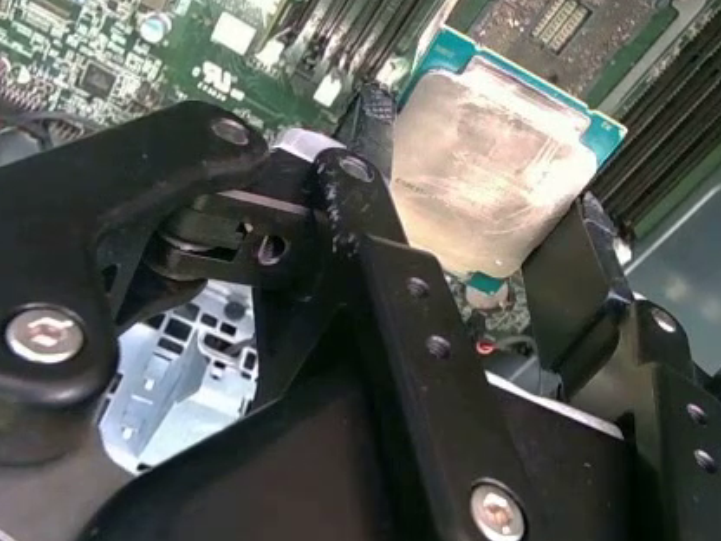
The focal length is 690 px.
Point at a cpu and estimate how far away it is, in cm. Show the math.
Pixel: (486, 162)
Opposite edges: (396, 117), (564, 214)
Size in the image = sqrt((564 - 396)^2 + (214 - 117)^2) = 194 px
Real size ≈ 4.2 cm
Depth = focal length * real size / size in the image = 690 * 4.2 / 194 = 14.9 cm
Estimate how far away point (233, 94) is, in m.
0.262
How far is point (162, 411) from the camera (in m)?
0.254
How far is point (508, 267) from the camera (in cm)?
15.7
